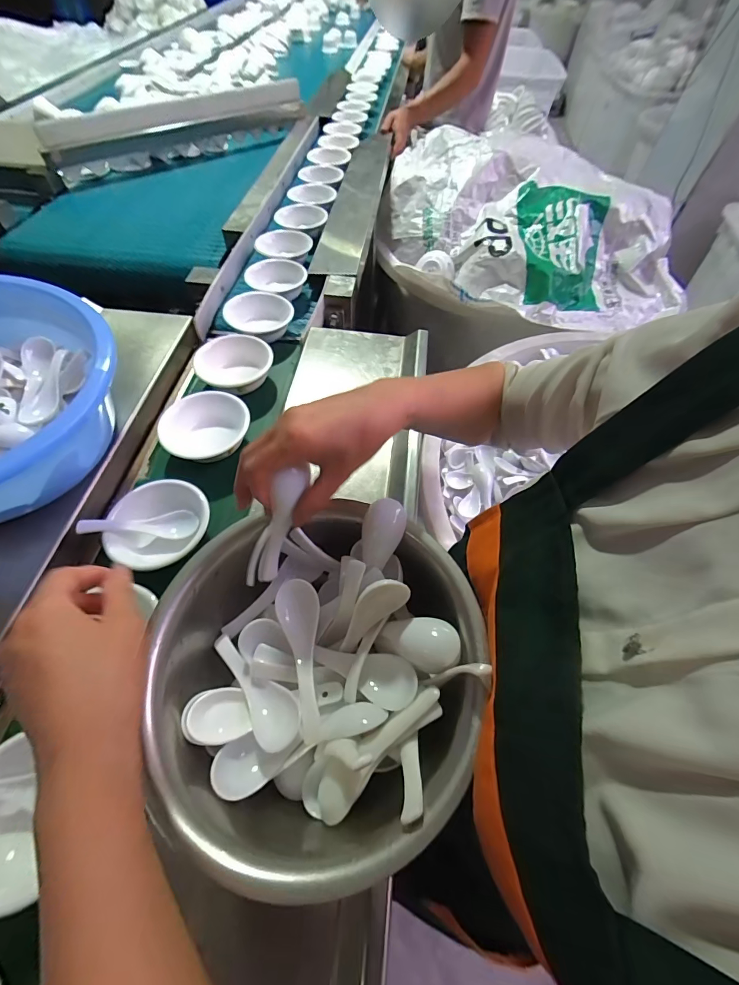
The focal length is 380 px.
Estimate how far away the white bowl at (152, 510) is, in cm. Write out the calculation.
Edge pixels: (106, 517), (209, 517)
True size: about 12.2 cm
Size in the image = 209 - 106 = 103 px
Depth = focal length * true size / size in the image = 380 * 12.2 / 103 = 45.0 cm
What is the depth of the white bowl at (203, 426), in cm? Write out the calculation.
Edge pixels: (157, 425), (249, 425)
True size: about 12.6 cm
Size in the image = 249 - 157 = 92 px
Depth = focal length * true size / size in the image = 380 * 12.6 / 92 = 52.0 cm
